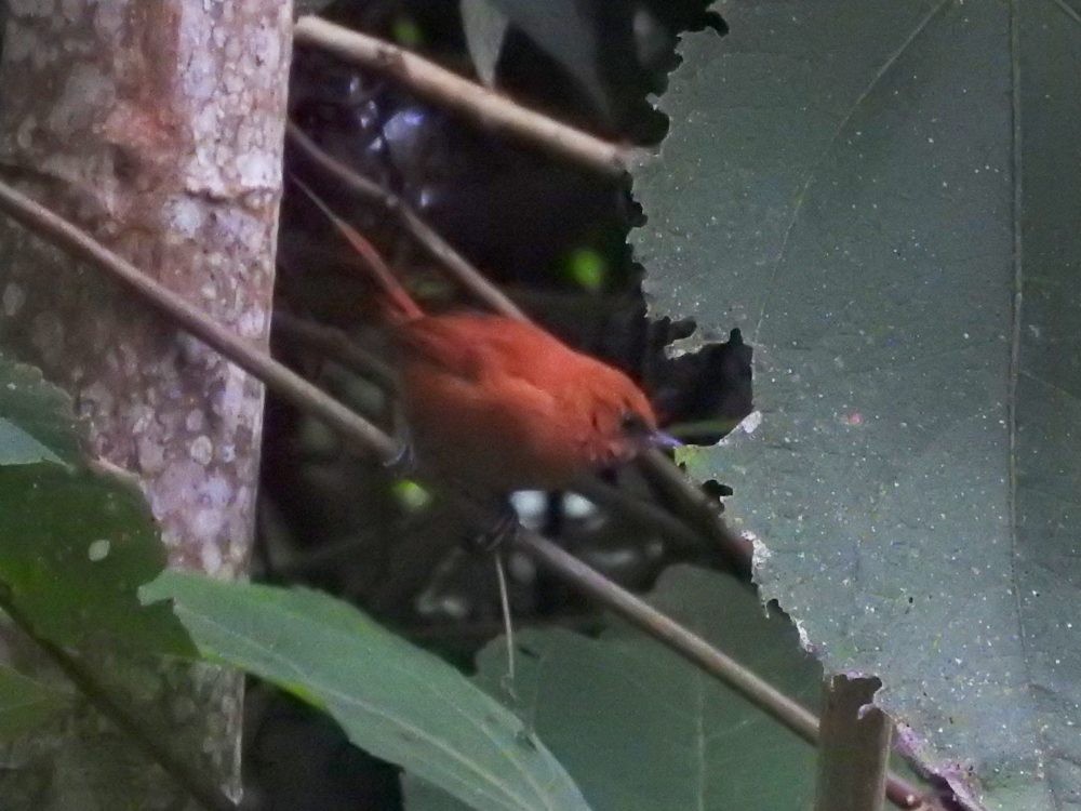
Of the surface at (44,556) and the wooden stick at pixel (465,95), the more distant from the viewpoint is the wooden stick at pixel (465,95).
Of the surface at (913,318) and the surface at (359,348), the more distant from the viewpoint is the surface at (359,348).
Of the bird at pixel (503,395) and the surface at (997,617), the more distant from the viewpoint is the bird at pixel (503,395).
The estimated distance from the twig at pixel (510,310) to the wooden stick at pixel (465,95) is 70 millimeters.
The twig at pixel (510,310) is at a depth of 669 millimeters.
